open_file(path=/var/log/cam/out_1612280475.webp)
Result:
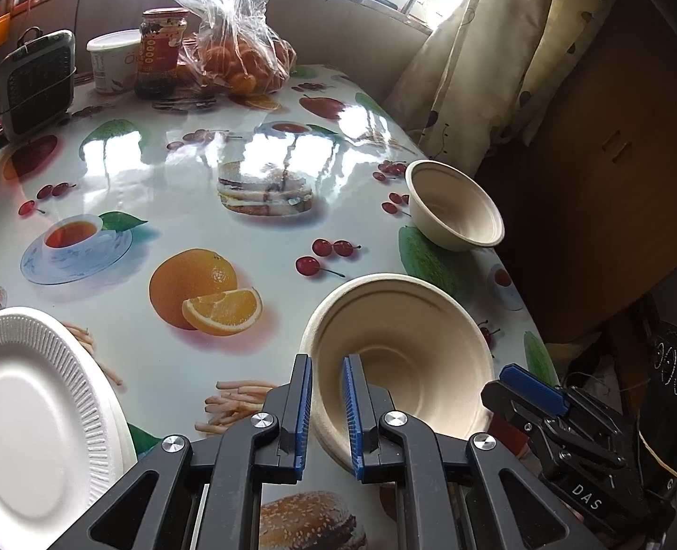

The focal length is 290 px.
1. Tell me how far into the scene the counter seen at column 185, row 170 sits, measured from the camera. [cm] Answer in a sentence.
The counter seen at column 185, row 170 is at a depth of 23.9 cm.
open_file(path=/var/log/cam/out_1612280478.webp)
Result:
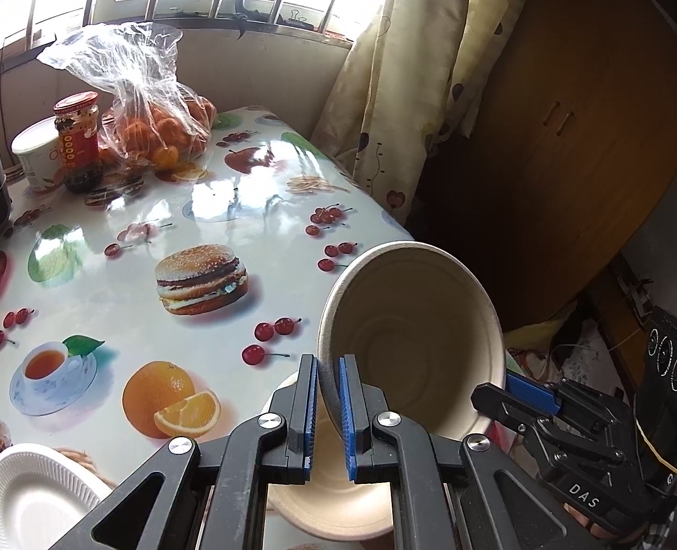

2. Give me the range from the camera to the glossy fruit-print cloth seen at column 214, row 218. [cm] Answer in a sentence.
The glossy fruit-print cloth seen at column 214, row 218 lies at roughly 32.5 cm from the camera.
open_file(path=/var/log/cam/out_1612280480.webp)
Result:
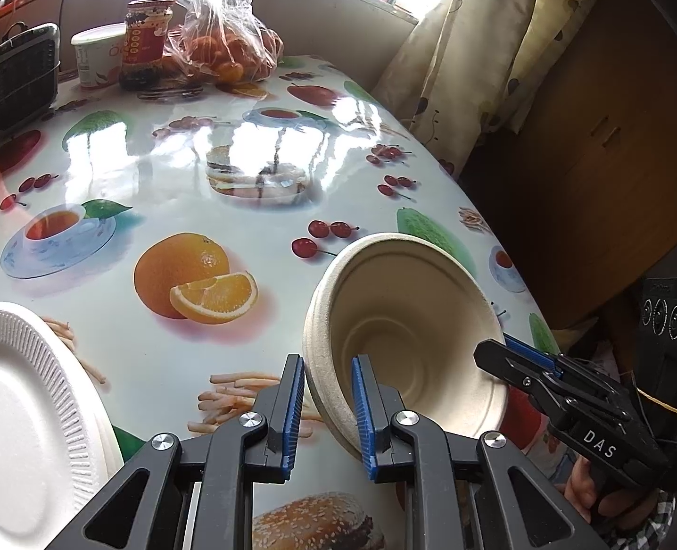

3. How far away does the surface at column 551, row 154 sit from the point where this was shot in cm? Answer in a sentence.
From the viewpoint of this photo, the surface at column 551, row 154 is 70.0 cm away.
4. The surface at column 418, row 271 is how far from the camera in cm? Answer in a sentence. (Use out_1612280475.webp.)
The distance from the camera to the surface at column 418, row 271 is 28.4 cm.
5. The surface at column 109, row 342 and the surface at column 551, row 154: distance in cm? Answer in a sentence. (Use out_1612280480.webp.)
distance from the surface at column 109, row 342 to the surface at column 551, row 154 is roughly 110.1 cm
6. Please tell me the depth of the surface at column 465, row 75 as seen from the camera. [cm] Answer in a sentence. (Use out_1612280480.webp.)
The surface at column 465, row 75 has a depth from the camera of 45.0 cm.
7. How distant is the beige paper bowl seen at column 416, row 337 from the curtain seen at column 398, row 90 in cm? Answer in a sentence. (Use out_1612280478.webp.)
The segment joining the curtain seen at column 398, row 90 and the beige paper bowl seen at column 416, row 337 has a length of 51.5 cm.
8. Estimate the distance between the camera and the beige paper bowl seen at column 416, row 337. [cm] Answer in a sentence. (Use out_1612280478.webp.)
The photo places the beige paper bowl seen at column 416, row 337 at a depth of 19.0 cm.
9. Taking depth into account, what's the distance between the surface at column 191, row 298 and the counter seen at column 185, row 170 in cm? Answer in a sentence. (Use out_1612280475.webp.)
The distance separating the surface at column 191, row 298 and the counter seen at column 185, row 170 is roughly 13.9 cm.
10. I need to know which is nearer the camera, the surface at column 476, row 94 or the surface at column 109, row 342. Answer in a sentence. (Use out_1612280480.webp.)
For the surface at column 476, row 94 versus the surface at column 109, row 342, closer to the camera is the surface at column 109, row 342.
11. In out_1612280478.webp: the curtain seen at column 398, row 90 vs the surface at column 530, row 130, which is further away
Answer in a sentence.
Looking at the curtain seen at column 398, row 90 and the surface at column 530, row 130, the one further back is the surface at column 530, row 130.
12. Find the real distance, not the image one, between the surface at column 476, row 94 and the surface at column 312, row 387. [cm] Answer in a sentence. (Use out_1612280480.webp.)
The actual distance between the surface at column 476, row 94 and the surface at column 312, row 387 is close to 63.0 cm.
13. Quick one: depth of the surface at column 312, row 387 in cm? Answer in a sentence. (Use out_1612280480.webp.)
The depth at the surface at column 312, row 387 is 10.6 cm.
